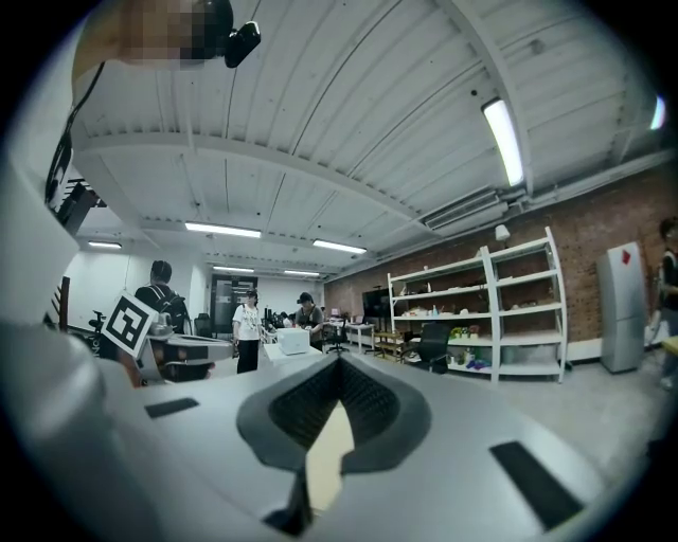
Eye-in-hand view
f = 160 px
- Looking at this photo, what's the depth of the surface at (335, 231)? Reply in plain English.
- Somewhere near 3.34 m.
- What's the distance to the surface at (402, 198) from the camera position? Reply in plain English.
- Its depth is about 2.29 m.
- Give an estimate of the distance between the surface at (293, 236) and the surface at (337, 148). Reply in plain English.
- It's about 2.32 m.
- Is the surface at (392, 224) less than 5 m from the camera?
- Yes.
